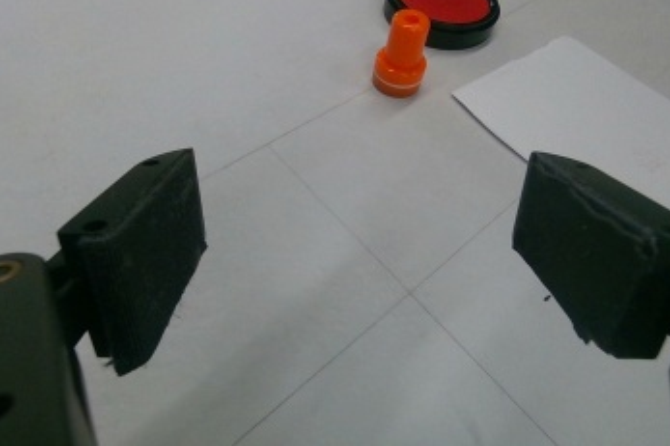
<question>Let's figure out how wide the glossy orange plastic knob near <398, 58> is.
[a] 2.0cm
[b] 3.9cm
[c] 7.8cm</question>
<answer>[a]</answer>
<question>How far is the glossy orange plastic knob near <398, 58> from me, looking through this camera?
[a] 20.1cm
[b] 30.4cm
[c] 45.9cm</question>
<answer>[a]</answer>
